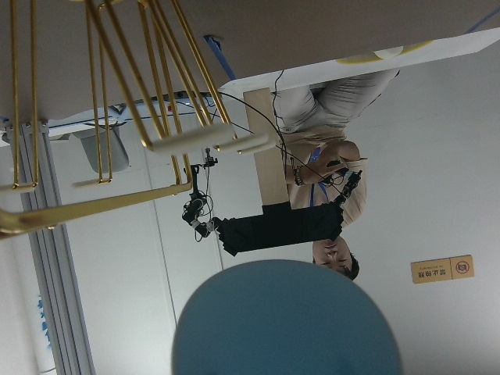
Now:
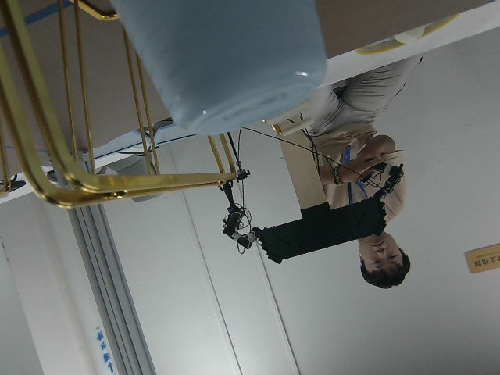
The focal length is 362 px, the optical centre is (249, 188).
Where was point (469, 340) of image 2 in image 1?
[403, 345]
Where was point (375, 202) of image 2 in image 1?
[334, 208]
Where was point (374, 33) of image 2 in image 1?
[354, 47]
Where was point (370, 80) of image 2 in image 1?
[347, 85]
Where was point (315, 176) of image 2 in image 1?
[280, 174]
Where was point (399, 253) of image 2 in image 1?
[349, 258]
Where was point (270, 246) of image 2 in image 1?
[227, 238]
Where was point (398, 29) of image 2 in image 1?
[378, 46]
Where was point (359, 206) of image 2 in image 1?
[319, 210]
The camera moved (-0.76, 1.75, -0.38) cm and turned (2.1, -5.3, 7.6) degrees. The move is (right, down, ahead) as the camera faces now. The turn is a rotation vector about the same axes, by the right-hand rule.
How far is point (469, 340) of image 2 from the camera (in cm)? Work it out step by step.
Same point in image 1: (403, 345)
Lens distortion: small
Without the rotation = (403, 345) rotated by (-2.1, 5.3, -7.6) degrees = (469, 343)
Shift in y = 343 - 340 = 3 px, too small to triangulate
Depth by eye: about 236.9 cm
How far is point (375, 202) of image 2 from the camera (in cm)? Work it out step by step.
Same point in image 1: (334, 208)
Lens distortion: small
Without the rotation = (334, 208) rotated by (-2.1, 5.3, -7.6) degrees = (373, 208)
Shift in y = 208 - 202 = 6 px, too small to triangulate
Depth by eye: about 122.8 cm
